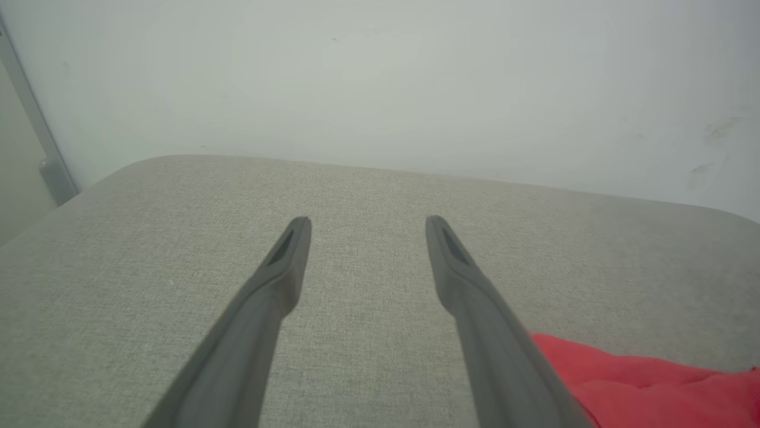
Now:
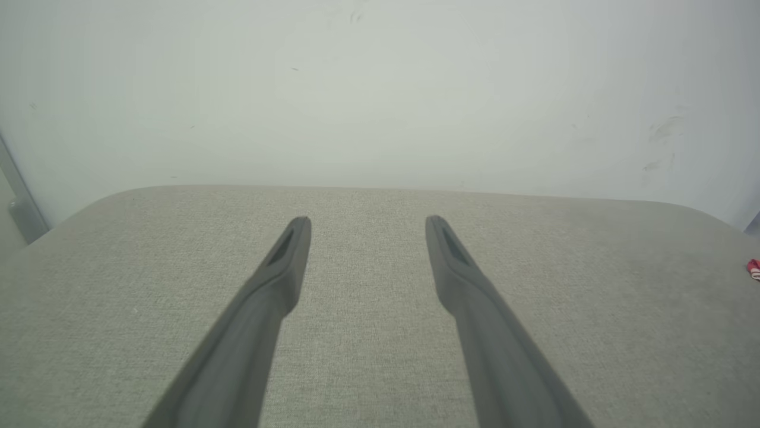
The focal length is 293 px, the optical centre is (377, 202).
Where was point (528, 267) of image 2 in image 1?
[582, 267]
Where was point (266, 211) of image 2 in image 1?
[302, 188]
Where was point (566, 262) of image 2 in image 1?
[621, 265]
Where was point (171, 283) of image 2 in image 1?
[208, 256]
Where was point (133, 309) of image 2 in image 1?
[169, 281]
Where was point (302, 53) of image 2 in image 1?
[343, 22]
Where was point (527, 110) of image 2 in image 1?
[577, 98]
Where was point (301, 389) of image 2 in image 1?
[349, 381]
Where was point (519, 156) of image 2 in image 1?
[562, 148]
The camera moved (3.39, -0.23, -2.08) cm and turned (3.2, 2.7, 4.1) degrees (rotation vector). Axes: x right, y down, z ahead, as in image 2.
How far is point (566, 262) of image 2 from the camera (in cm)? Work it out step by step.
Same point in image 1: (621, 265)
Lens distortion: too large to triangulate
Estimated depth: about 33.3 cm
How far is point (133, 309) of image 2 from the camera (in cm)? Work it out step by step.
Same point in image 1: (169, 281)
Lens distortion: too large to triangulate
Estimated depth: about 24.1 cm
